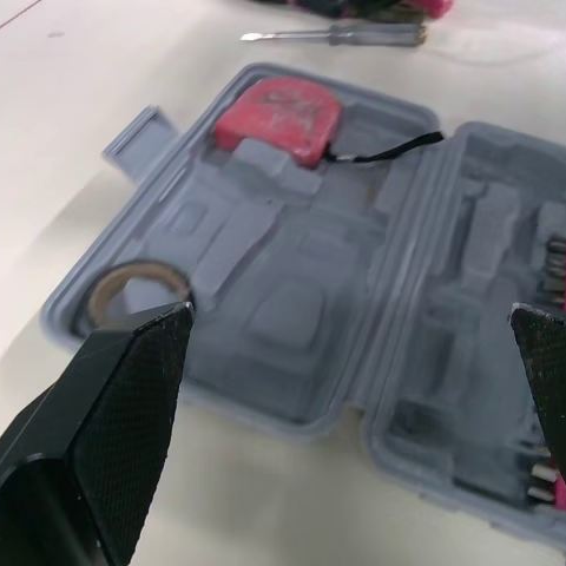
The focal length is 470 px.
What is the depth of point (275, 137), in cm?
23.7
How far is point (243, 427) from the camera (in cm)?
17.3
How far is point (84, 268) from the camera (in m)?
0.188
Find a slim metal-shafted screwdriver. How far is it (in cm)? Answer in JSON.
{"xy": [366, 34], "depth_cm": 33.2}
